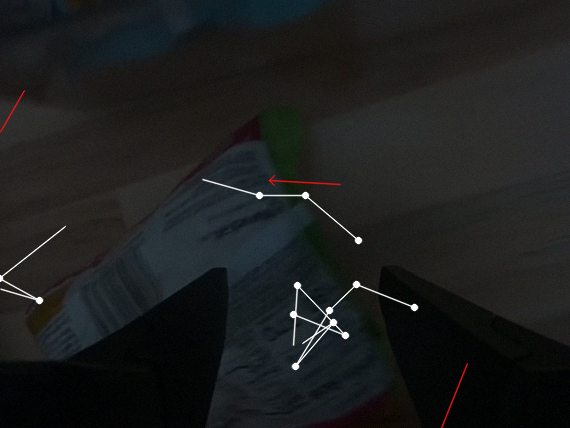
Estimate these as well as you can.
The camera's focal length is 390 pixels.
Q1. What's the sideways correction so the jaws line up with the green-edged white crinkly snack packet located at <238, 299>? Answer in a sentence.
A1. The horizontal offset in the image from the tool tip to the green-edged white crinkly snack packet located at <238, 299> is 2.1 cm to the left.

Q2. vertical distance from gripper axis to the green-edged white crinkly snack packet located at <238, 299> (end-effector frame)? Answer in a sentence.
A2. Relative to where the jaws point in the wrist view, the green-edged white crinkly snack packet located at <238, 299> is 0.7 cm down.

